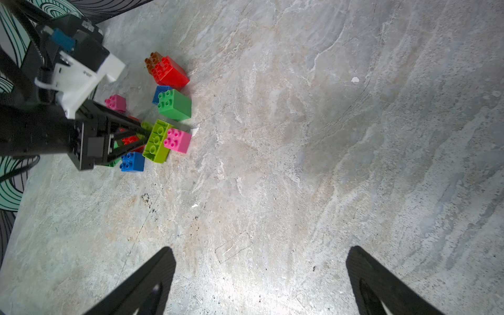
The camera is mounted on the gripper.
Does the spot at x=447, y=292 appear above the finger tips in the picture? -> No.
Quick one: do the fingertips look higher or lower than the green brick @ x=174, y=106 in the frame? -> In the frame, the fingertips appear lower than the green brick @ x=174, y=106.
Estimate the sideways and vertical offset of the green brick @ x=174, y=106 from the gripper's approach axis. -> Move the gripper 13.2 cm left and 2.8 cm up.
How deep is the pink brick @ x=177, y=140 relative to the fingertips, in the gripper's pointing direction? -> I'd say 19.7 cm.
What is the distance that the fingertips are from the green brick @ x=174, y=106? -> approx 25.6 cm
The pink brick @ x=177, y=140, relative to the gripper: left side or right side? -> Hmm, left.
